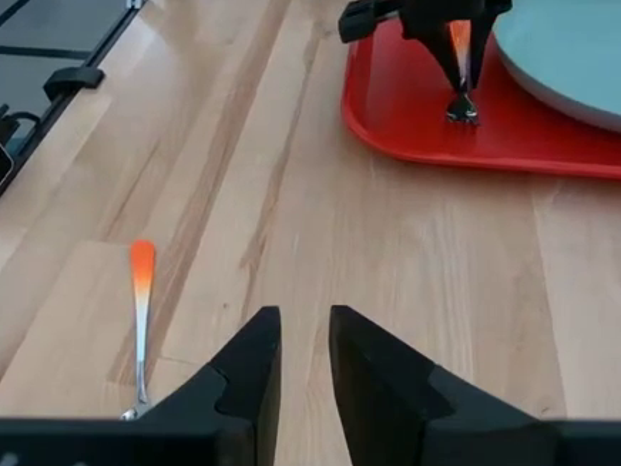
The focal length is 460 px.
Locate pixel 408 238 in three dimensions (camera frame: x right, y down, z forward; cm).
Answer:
(6.7, 0.4, 33.3)

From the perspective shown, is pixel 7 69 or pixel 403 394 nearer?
pixel 403 394

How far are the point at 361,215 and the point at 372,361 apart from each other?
271 millimetres

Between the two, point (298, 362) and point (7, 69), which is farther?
point (7, 69)

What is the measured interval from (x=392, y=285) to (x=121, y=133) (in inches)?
10.64

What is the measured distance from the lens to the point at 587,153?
0.384 meters

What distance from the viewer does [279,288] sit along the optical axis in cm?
30.4

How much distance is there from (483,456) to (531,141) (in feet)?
1.282

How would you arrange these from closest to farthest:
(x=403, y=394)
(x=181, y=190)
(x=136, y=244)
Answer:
(x=403, y=394)
(x=136, y=244)
(x=181, y=190)

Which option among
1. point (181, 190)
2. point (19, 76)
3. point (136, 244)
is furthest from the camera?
point (19, 76)

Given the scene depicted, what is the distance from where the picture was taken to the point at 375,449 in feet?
0.251

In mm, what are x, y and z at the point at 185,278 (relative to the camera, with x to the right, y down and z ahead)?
(-85, 31, 307)

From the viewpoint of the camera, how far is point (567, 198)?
35.9cm

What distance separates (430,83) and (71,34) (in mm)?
2095

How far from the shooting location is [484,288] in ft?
1.014

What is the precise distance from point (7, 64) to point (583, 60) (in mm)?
2086

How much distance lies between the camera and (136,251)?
1.043ft

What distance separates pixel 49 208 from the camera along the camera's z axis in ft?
1.124

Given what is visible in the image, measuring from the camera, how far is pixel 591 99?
0.419 metres

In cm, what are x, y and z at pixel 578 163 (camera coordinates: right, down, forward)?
(19.2, -5.0, 35.6)

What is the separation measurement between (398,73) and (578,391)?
0.309 metres

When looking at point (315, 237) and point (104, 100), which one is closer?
point (315, 237)

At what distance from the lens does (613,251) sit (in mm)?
329
